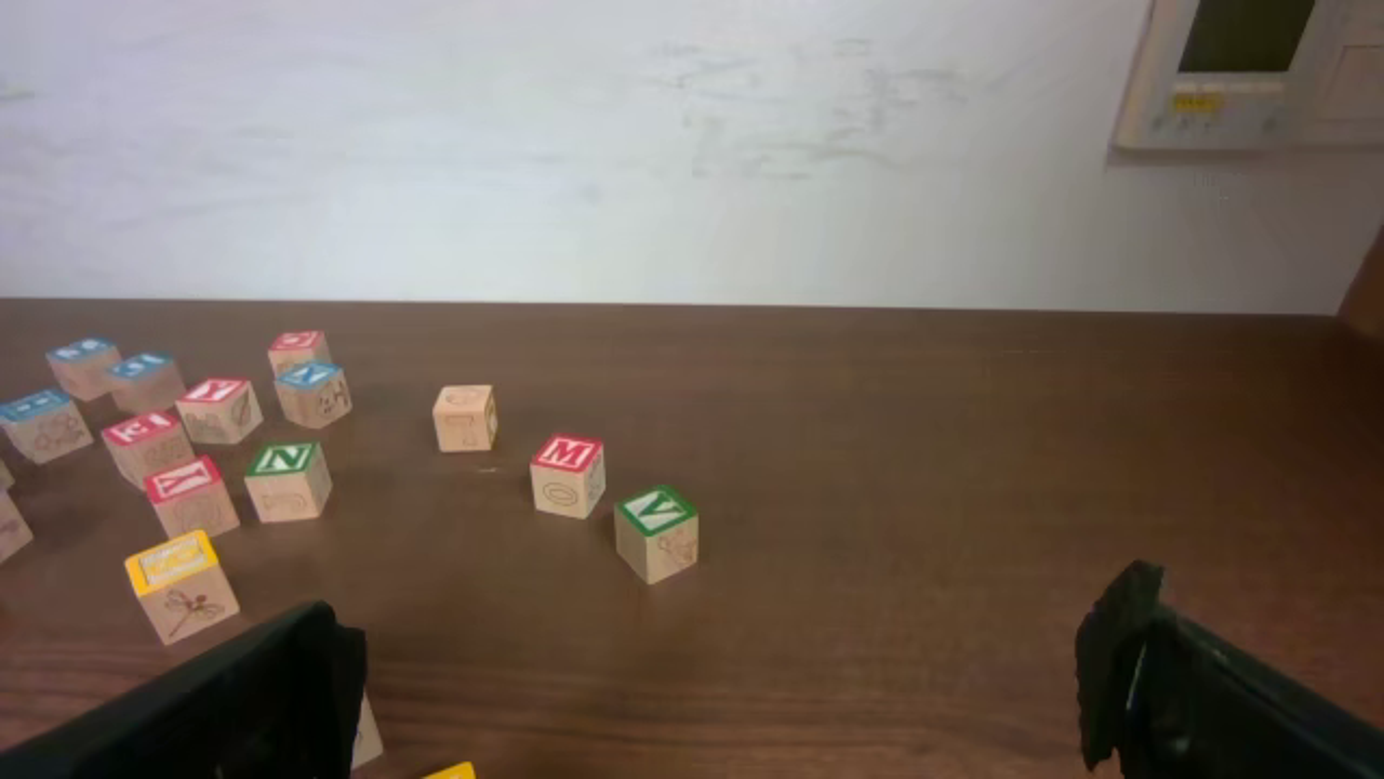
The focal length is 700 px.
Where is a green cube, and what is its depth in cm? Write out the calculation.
Pixel: (656, 533)
Endpoints: (640, 493), (675, 575)
Span in pixels = √((675 - 640)² + (575 - 493)²) = 89 px
Actual span ≈ 4.2 cm
Depth = focal length · actual span / span in pixels = 700 · 4.2 / 89 = 33.0 cm
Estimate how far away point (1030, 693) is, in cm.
28.2
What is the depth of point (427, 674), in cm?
28.9
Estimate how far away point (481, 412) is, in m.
0.413
